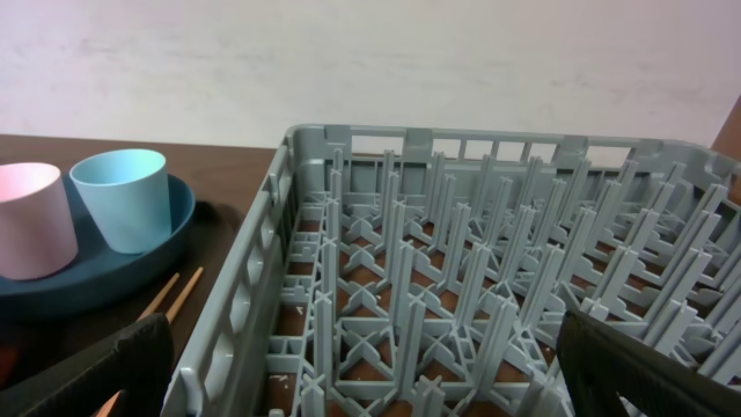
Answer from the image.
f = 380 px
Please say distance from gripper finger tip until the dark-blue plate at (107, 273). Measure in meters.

0.269 meters.

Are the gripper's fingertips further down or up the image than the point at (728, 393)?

Up.

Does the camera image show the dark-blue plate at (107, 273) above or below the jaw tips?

Above.

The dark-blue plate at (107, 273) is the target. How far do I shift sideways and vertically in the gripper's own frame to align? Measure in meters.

Left by 0.196 meters, then down by 0.090 meters.

